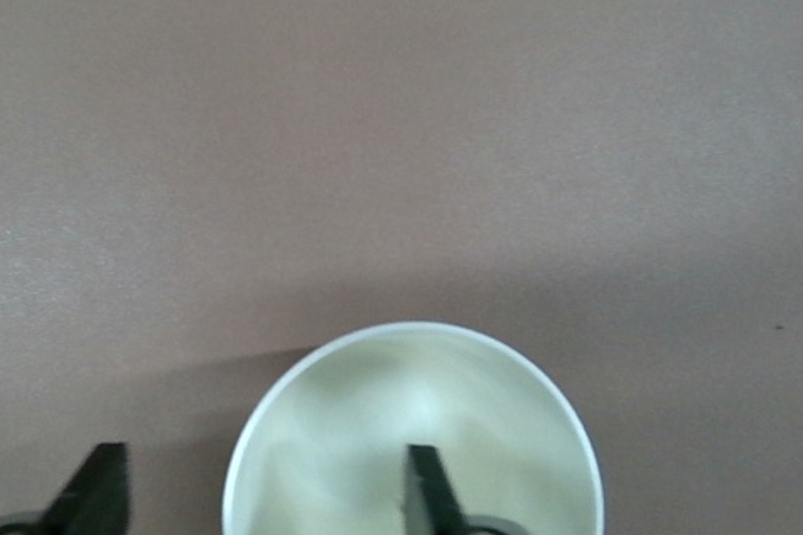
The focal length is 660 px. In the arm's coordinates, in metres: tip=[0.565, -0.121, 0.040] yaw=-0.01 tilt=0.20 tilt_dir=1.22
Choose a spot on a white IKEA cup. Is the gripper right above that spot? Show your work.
White IKEA cup: at (312, 524)
Where the gripper would land: (264, 495)
Gap right in the picture ≈ 0.015 m
Gap up in the picture ≈ -0.017 m
Picture right, in the arm's axes = (cos(yaw), sin(yaw)) = (cos(-0.01), sin(-0.01)) = (1.000, -0.010)
Picture up, in the arm's axes = (-sin(yaw), cos(yaw)) = (0.010, 1.000)
Move = gap right · picture right + gap up · picture up = 0.015 · (1.000, -0.010) + (-0.017) · (0.010, 1.000) = (0.015, -0.017) m
Goal = tip + move = (0.565, -0.121) + (0.015, -0.017) = (0.580, -0.138) m
Length of the move = √(0.015² + (-0.017)²) = 0.023 m
Lined up (within 0.02 m)? 0.023 ≥ 0.02, so no
